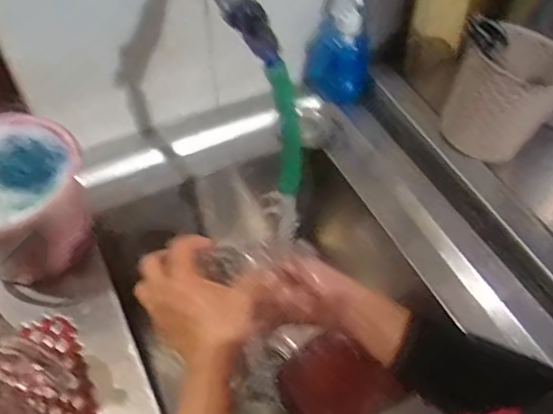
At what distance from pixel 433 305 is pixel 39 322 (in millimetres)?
475

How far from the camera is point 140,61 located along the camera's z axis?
0.726 meters

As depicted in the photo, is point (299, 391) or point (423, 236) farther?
point (299, 391)

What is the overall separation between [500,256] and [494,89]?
212 mm

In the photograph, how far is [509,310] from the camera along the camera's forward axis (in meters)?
0.669

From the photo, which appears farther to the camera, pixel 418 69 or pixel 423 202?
pixel 418 69

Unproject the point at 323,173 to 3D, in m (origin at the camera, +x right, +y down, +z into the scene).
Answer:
(0.074, -0.053, 0.870)

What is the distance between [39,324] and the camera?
646mm

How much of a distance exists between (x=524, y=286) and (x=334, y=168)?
0.995 feet

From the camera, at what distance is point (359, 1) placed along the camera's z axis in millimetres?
771

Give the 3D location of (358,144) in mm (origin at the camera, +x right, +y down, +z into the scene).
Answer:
(124, -95, 837)

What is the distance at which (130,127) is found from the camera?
0.789 meters

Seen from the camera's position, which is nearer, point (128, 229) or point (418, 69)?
point (128, 229)

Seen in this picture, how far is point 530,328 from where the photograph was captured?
653 millimetres

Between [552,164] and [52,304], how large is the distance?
699 millimetres

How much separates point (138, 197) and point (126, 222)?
41 mm

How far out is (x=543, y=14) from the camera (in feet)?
2.907

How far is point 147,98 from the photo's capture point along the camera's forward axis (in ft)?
2.517

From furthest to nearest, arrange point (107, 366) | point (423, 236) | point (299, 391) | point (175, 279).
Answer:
point (299, 391), point (423, 236), point (107, 366), point (175, 279)

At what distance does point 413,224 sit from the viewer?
0.750 metres

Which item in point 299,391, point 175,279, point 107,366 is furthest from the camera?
point 299,391

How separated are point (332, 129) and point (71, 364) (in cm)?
49.1

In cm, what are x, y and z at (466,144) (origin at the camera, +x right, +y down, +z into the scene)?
(26.5, -8.8, 77.2)
